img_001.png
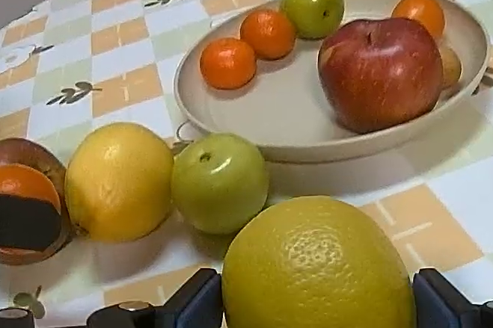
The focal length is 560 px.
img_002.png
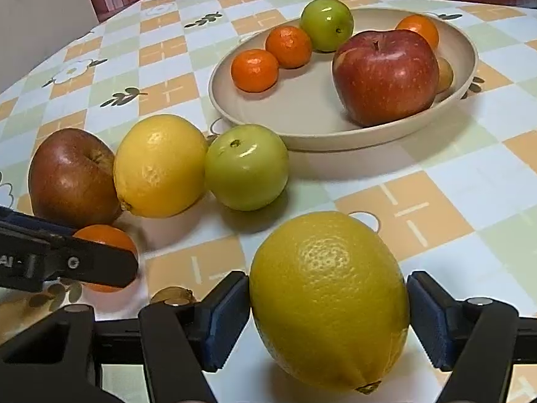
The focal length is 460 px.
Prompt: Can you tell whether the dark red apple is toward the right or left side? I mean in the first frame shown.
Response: right

